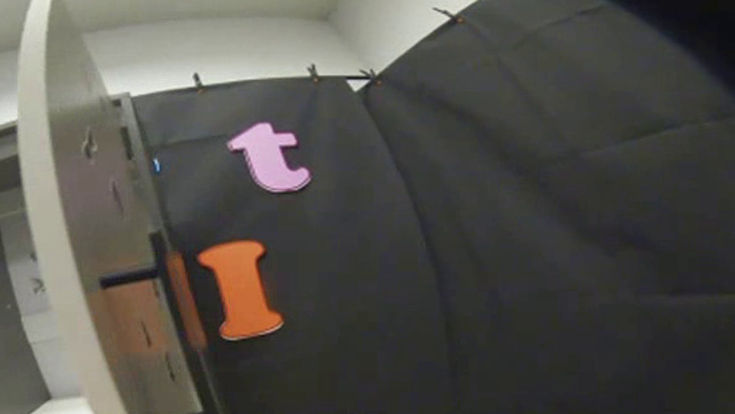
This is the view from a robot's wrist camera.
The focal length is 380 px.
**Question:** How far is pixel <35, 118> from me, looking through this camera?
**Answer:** 4.7 inches

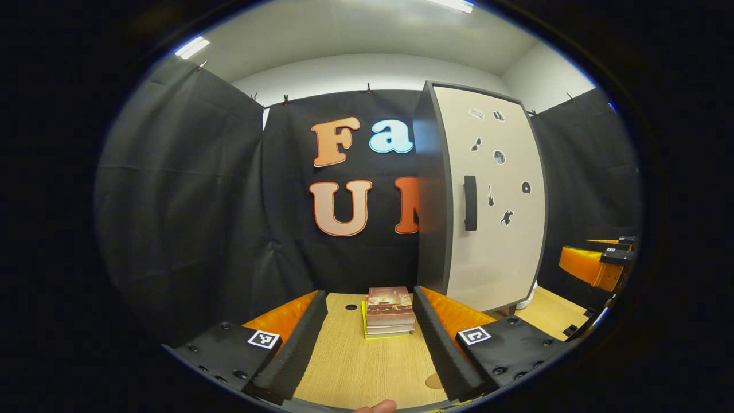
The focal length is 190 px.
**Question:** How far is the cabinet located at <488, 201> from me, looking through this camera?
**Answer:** 16.5 inches

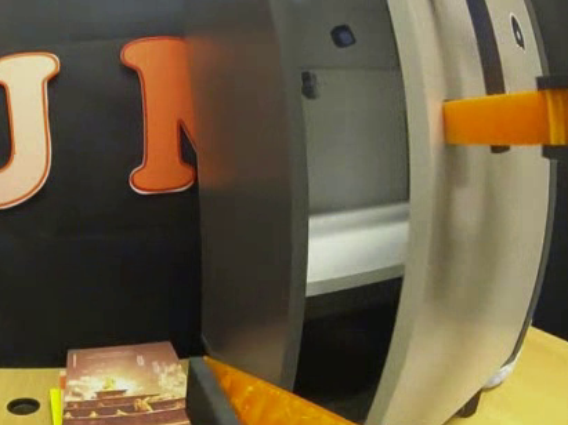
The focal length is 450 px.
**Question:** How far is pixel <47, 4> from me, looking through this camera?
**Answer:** 25.9 inches

